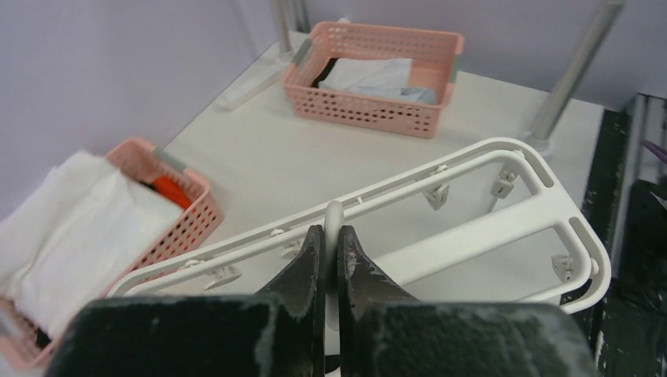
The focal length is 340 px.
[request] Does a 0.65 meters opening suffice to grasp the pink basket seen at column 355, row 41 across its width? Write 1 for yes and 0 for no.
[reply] 1
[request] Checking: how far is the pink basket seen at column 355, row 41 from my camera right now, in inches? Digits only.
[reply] 27.9
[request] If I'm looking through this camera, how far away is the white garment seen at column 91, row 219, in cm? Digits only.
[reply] 49.7
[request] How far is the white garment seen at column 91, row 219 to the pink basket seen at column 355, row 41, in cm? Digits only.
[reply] 57.4
